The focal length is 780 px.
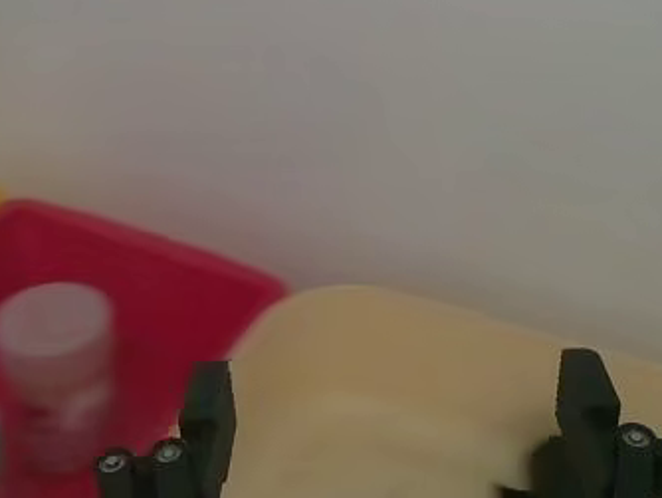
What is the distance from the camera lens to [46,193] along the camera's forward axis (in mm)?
508

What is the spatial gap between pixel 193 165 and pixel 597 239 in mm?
235

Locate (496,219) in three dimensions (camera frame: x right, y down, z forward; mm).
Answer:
(90, -16, 422)

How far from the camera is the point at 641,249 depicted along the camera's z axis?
0.40m

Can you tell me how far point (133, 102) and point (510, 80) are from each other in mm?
218

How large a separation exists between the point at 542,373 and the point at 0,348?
0.25 m

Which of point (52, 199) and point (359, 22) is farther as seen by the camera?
point (52, 199)

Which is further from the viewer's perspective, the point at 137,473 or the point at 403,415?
the point at 403,415

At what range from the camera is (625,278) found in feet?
1.36

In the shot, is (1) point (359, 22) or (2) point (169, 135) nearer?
(1) point (359, 22)

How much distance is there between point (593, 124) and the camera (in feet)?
1.24

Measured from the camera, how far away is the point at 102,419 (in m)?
0.39

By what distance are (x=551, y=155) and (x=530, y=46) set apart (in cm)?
5.9

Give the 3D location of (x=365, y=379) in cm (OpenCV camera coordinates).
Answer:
(1.9, 7.0, 42.2)

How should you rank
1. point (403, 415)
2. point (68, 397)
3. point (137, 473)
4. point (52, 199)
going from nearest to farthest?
point (137, 473) → point (68, 397) → point (403, 415) → point (52, 199)

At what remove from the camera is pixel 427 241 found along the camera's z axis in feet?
1.45

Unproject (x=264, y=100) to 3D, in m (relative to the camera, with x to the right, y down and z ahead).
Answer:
(-0.037, -0.083, 0.430)

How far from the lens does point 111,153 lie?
47.9 centimetres

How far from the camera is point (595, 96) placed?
37.1cm

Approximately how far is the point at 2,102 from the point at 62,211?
96 mm

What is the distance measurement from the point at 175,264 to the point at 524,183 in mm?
189

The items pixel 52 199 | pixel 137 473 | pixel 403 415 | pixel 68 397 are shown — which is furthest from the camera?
pixel 52 199

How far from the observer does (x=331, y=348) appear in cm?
41.8
